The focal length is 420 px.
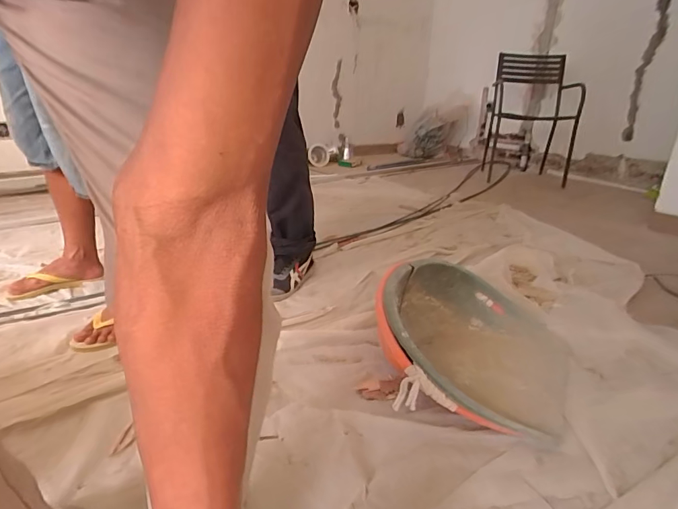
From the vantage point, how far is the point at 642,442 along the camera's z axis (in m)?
0.770

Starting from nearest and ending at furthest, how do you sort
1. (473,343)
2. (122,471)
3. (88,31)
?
1. (88,31)
2. (122,471)
3. (473,343)

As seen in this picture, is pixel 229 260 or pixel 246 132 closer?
pixel 246 132

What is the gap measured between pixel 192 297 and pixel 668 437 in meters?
0.868

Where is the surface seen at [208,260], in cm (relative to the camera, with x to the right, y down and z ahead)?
(-6.8, 0.3, 22.0)

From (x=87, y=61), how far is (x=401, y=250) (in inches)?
51.43

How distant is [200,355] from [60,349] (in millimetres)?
900

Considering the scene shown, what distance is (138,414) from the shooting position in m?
0.218

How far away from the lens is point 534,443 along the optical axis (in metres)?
0.713

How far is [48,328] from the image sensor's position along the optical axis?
3.357 feet

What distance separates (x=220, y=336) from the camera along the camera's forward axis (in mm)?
218

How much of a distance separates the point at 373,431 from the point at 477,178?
2251mm

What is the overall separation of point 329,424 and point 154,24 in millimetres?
639

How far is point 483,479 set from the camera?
659mm

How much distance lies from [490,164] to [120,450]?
2.621 m

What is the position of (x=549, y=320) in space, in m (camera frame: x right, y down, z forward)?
(0.539, 0.170, 1.088)

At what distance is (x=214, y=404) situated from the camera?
21.8 cm

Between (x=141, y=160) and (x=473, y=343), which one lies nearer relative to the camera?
(x=141, y=160)

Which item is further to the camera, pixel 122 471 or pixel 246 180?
pixel 122 471

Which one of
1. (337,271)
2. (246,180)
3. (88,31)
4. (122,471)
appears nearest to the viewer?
(246,180)

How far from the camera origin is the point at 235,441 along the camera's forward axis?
0.230 m

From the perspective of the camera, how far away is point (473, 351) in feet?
3.283

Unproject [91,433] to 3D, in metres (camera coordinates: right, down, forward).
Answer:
(-0.424, 0.306, 0.728)
